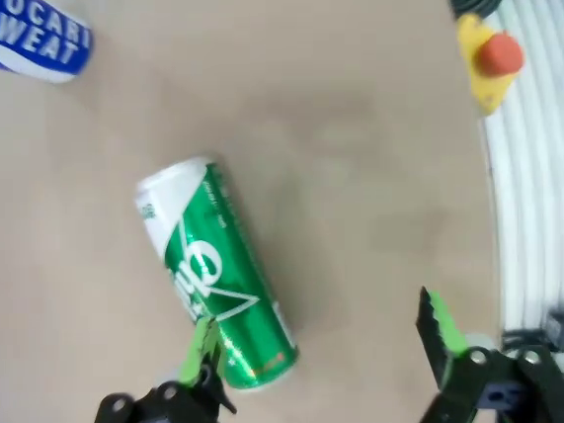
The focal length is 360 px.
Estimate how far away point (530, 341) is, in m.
0.38
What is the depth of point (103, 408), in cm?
8.7
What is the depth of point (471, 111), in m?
0.21
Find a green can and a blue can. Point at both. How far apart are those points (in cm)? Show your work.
Green can: at (217, 274), depth: about 18.2 cm
Blue can: at (36, 42), depth: about 15.5 cm
Difference in the image plane: about 17.9 cm
Depth difference = 18.2 - 15.5 = 2.7 cm
Straight-line distance = sqrt(difference in the image plane^2 + depth difference^2) = sqrt(17.9^2 + 2.7^2) = 18.1 cm
